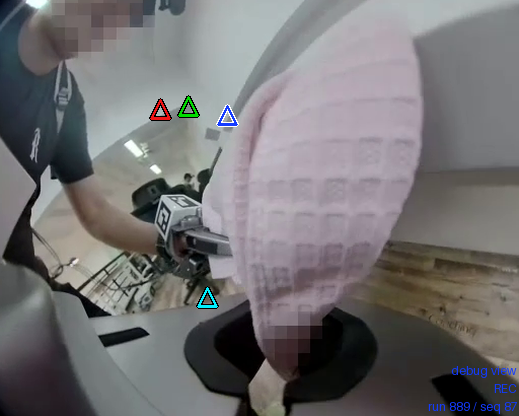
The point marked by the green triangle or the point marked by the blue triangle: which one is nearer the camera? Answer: Of the two, the point marked by the green triangle and the point marked by the blue triangle, the one nearest the camera is the point marked by the blue triangle.
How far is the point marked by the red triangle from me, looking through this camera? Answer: In camera coordinates, the point marked by the red triangle has a depth of 6.0 feet.
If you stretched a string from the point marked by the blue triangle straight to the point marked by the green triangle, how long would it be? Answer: The point marked by the blue triangle and the point marked by the green triangle sit about 2.9 feet from each other.
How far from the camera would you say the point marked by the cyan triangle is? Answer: The z-distance from the camera to the point marked by the cyan triangle is 4.2 feet.
